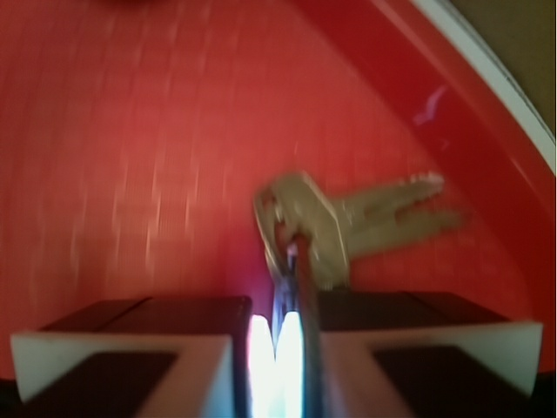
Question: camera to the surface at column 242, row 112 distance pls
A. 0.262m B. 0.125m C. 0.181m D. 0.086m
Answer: D

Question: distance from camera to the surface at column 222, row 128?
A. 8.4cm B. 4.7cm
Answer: A

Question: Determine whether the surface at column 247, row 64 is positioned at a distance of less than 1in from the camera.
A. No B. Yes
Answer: A

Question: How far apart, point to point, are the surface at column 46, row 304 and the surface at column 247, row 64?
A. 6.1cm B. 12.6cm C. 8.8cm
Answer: C

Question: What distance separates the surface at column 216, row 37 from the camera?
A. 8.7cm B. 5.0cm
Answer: A

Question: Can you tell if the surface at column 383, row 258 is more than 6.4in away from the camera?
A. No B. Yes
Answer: A

